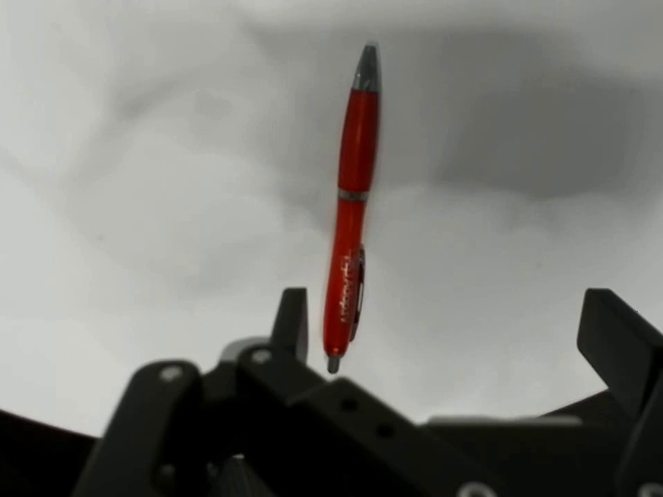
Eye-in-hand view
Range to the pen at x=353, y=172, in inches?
7.7 inches
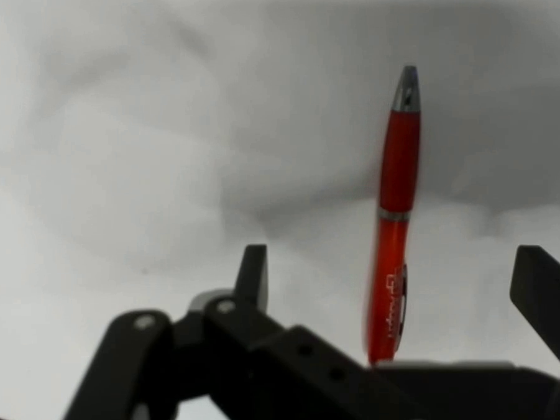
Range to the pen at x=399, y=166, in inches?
6.6 inches
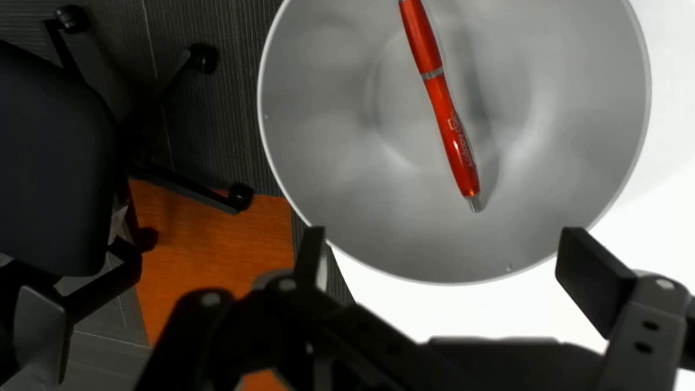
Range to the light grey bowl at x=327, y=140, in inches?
9.9 inches
